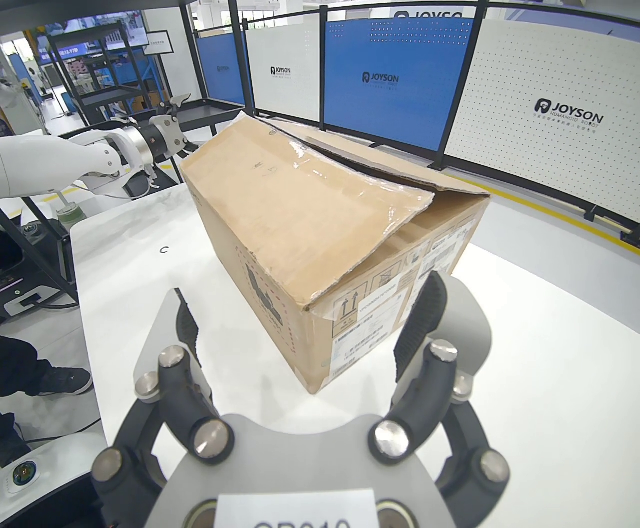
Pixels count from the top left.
Q1. Is pixel (218, 199) further back in the scene than pixel (356, 232)? Answer yes or no.
A1. Yes.

Q2. Calculate the distance from pixel (451, 94) to pixel (132, 315). Use millimetres.
A2. 2545mm.

Q3. Please report the distance between the lens and pixel (451, 94). Use millimetres.
A3. 1863mm.

Q4. Estimate how far from the lens pixel (217, 310) is. Use millimetres.
A4. 351mm.

Q5. Out of pixel (273, 47) and pixel (132, 315), which is closer in?
A5. Pixel (132, 315).

